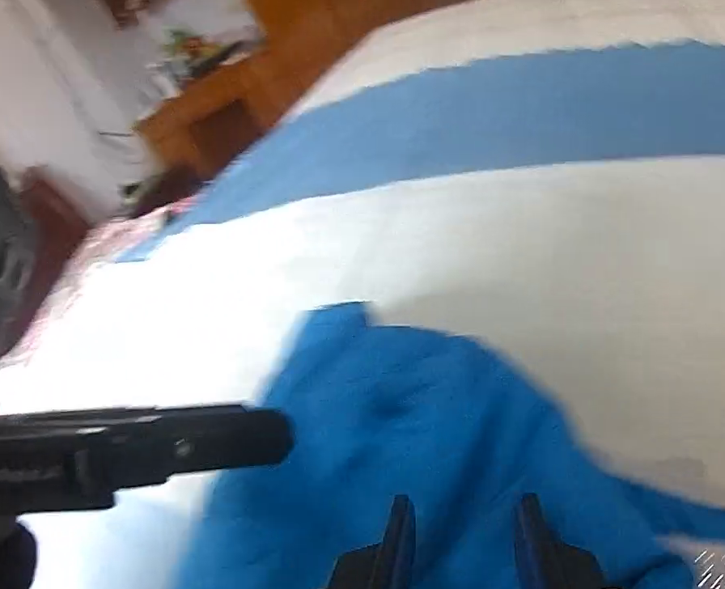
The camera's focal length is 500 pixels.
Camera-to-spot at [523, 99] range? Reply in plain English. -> 19.2 in.
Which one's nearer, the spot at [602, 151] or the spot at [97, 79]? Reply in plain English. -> Should be the spot at [602, 151].
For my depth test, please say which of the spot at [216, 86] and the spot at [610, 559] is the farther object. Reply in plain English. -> The spot at [216, 86] is more distant.
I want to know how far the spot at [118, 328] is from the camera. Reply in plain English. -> I'd say 22.7 in.
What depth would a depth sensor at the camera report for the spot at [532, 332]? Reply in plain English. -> That's 10.8 in.
